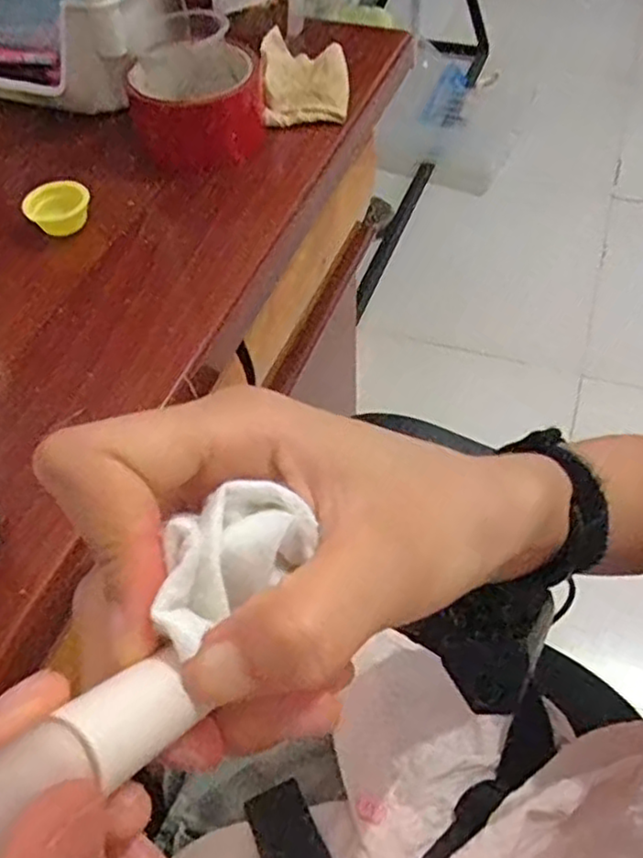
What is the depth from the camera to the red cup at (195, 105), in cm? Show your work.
Edges: (129, 105), (263, 106)
Actual size across the view ≈ 9.0 cm
Apparent size = sqrt((263 - 129)^2 + (106 - 105)^2) = 134 px
Focal length ≈ 680 px
Distance from the camera = focal length * actual size / apparent size = 680 * 9.0 / 134 = 45.7 cm
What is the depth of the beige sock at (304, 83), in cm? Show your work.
Edges: (276, 26), (276, 127)
Actual size across the view ≈ 7.3 cm
Apparent size = 127 - 26 = 101 px
Distance from the camera = focal length * actual size / apparent size = 680 * 7.3 / 101 = 49.1 cm
